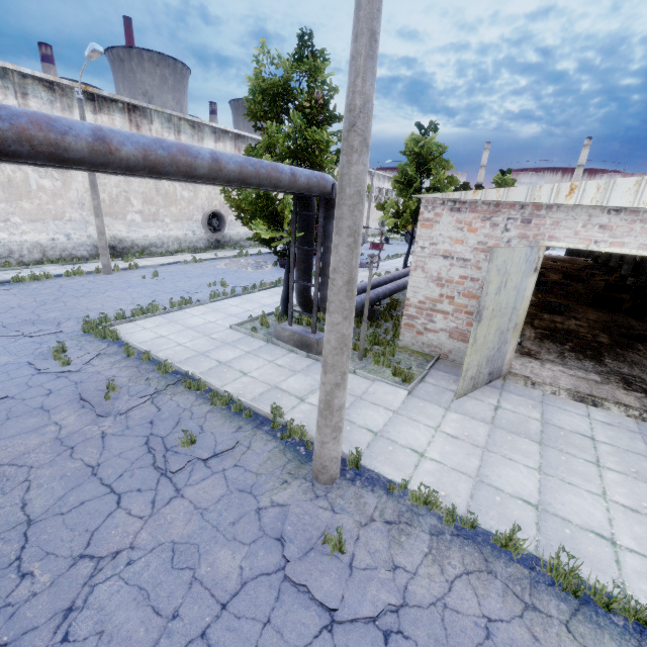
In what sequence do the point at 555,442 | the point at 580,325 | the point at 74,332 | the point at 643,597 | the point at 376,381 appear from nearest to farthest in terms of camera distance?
the point at 643,597
the point at 555,442
the point at 376,381
the point at 74,332
the point at 580,325

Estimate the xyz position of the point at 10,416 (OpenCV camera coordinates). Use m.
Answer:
(-6.52, 1.93, 6.74)

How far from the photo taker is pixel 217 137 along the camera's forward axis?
2700cm

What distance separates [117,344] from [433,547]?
1012 cm

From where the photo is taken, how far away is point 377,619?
151 inches

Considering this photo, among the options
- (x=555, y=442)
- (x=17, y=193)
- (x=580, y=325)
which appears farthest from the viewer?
(x=17, y=193)

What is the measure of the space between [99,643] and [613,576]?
6512 mm

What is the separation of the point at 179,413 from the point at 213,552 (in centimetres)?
342

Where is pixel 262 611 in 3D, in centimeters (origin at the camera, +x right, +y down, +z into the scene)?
(-73, 342, 384)

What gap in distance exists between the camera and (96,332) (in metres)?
10.5

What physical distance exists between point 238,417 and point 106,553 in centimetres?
322

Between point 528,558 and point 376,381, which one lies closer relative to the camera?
point 528,558

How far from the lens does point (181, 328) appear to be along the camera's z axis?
1181 cm

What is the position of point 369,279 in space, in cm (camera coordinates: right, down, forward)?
(134, -128, 945)

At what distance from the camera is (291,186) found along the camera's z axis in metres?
7.68

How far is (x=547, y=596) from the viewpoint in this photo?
4203 millimetres

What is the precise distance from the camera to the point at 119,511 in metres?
4.91

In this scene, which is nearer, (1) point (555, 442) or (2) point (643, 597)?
(2) point (643, 597)

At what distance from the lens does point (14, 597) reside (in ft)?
12.5

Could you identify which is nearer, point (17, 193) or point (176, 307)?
point (176, 307)

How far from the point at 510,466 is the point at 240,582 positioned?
526 cm

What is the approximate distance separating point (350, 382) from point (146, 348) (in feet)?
20.4

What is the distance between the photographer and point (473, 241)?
9.52m
